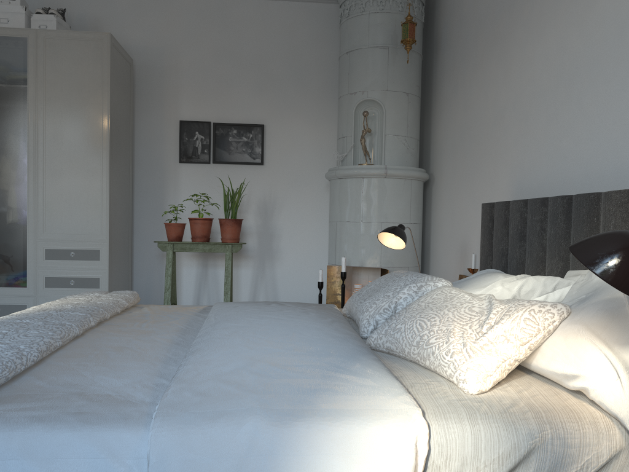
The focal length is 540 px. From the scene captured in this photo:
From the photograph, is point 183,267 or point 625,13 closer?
point 625,13

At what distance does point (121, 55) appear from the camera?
394 cm

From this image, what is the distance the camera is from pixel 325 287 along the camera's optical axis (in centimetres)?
459

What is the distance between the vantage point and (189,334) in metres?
1.81

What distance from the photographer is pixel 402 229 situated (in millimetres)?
2833

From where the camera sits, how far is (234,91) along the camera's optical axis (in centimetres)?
446

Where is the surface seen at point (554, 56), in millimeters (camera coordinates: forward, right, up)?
(2370, 1046, 825)

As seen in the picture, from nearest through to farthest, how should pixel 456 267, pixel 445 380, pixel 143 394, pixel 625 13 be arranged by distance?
pixel 143 394, pixel 445 380, pixel 625 13, pixel 456 267

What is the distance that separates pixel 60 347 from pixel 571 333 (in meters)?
1.36

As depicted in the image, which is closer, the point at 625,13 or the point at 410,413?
the point at 410,413

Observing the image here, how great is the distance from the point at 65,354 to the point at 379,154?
288 centimetres

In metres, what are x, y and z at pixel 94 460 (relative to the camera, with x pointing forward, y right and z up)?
(1.02, -0.41, -0.40)

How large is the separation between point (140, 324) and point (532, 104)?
199 centimetres

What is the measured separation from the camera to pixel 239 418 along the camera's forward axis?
108cm

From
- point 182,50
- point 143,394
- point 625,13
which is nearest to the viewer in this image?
point 143,394

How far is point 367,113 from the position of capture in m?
3.85

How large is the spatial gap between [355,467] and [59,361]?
0.84 metres

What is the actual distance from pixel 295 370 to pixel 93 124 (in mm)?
3005

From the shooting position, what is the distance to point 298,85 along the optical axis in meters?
4.50

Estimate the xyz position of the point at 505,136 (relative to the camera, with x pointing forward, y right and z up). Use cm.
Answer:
(286, 100, 58)

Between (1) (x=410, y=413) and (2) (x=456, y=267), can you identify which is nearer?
(1) (x=410, y=413)

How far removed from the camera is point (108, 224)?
3.70 meters

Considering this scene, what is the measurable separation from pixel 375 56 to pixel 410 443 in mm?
3275
